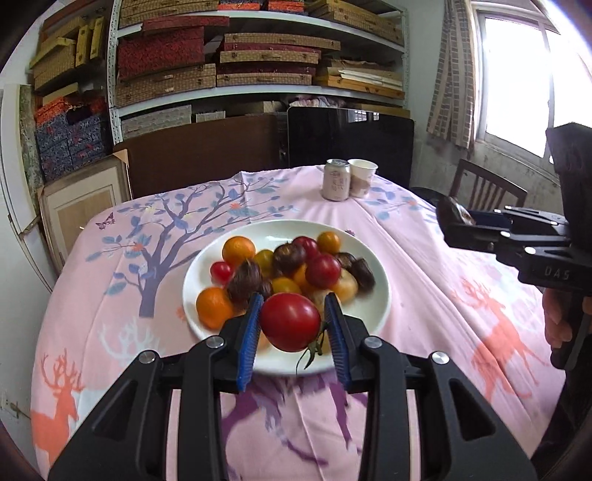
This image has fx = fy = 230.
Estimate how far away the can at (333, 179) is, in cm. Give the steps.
Actual span ≈ 6.3 cm
Opposite edges: (323, 178), (350, 181)
Span in pixels = sqrt((350 - 323)^2 + (181 - 178)^2) = 27 px
Distance from the camera = focal length * actual span / span in pixels = 230 * 6.3 / 27 = 53.7 cm
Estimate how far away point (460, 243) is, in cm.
13.0
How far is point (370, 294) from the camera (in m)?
0.273
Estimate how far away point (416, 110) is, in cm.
130.6
